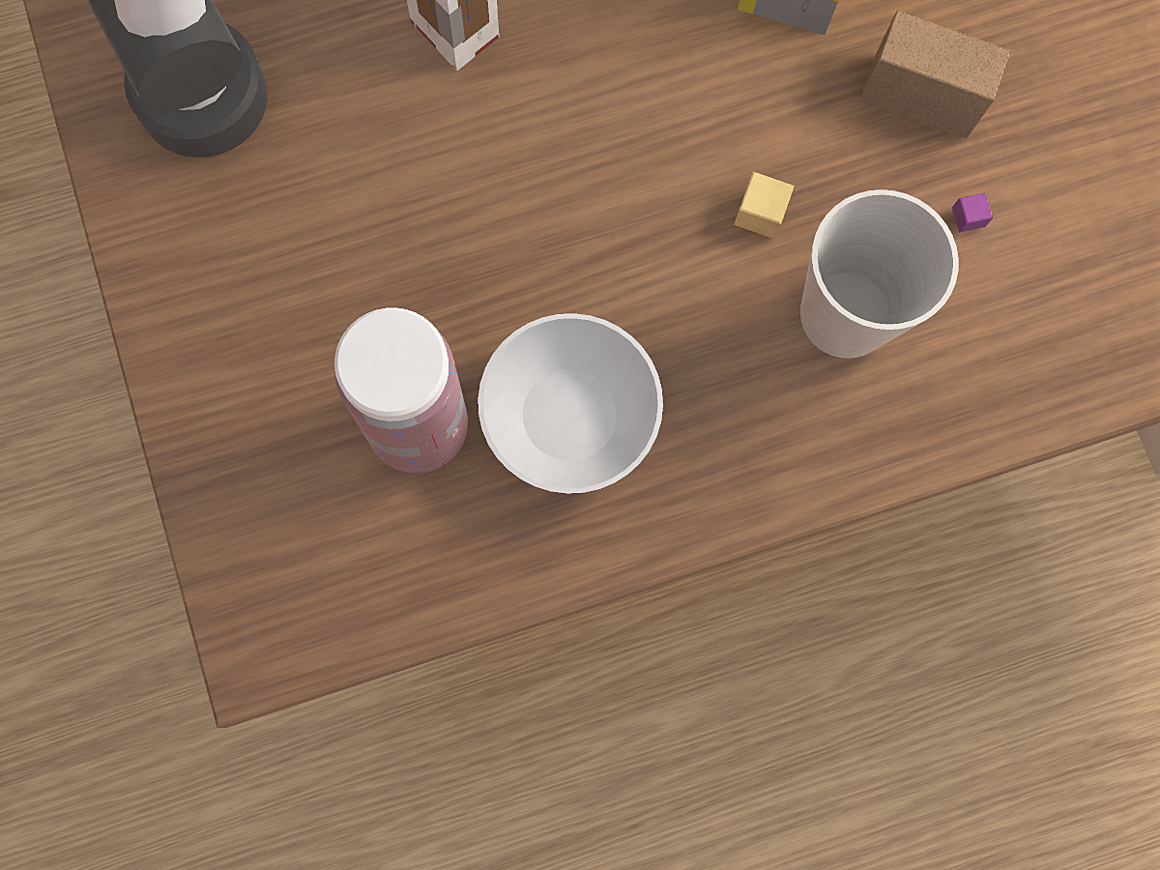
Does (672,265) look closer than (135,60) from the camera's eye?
No

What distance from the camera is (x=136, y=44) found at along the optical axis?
2.476ft

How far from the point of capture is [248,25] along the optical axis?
886 mm

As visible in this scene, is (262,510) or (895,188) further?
(895,188)

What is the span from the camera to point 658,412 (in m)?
0.800

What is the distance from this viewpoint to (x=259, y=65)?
0.857 metres

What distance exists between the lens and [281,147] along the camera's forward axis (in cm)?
86.8

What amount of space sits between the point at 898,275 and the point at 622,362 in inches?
6.88

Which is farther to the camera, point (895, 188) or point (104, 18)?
point (895, 188)

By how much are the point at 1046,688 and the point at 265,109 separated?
3.263ft

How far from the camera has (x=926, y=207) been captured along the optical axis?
760mm

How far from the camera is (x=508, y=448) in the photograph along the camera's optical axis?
0.812 meters

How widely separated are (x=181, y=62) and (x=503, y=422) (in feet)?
0.896

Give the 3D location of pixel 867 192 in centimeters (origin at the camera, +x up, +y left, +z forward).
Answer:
(13.5, -16.0, 76.1)

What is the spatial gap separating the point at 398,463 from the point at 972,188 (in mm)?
405

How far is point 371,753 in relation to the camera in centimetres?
138.7

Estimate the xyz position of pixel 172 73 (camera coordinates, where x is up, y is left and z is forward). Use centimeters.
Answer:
(20.3, 22.9, 76.8)
